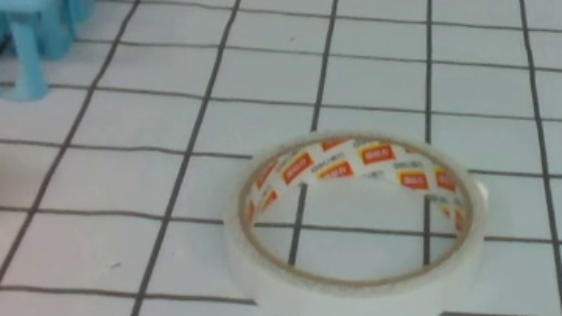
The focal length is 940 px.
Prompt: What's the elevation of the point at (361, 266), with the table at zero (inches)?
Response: 0.0

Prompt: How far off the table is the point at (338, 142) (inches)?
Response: 0.6

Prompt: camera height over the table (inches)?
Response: 9.4

